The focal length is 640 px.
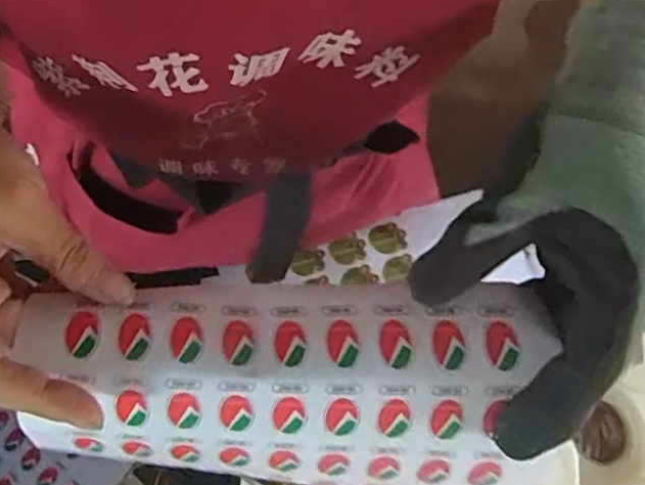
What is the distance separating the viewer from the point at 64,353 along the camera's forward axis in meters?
0.262

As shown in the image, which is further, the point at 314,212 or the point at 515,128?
the point at 515,128

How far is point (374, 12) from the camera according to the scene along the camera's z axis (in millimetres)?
267

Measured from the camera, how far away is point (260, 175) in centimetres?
37.3

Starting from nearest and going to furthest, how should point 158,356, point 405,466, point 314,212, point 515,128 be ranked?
point 158,356 < point 405,466 < point 314,212 < point 515,128

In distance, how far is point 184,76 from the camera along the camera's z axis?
0.268m

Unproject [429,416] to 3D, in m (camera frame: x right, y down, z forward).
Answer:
(0.042, 0.071, 0.292)

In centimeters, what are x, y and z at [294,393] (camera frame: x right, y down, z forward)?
(-1.3, 6.1, 27.8)

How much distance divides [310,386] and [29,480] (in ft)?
1.331

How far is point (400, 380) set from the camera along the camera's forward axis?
0.284m

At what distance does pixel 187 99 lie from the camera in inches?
11.16

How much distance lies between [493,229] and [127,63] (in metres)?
0.166

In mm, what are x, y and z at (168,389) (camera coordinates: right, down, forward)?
(-66, 60, 271)

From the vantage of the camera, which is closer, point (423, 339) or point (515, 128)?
point (423, 339)

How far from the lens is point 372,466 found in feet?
1.015

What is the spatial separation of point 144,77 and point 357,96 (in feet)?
0.371

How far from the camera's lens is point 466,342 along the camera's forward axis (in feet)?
0.952

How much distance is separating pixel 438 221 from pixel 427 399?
40.2cm

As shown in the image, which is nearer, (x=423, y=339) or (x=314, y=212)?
(x=423, y=339)

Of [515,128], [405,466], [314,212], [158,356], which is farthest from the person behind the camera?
[515,128]

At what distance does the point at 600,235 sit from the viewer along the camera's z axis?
283 millimetres

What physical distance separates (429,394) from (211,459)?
0.339ft

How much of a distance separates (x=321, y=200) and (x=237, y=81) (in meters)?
0.196
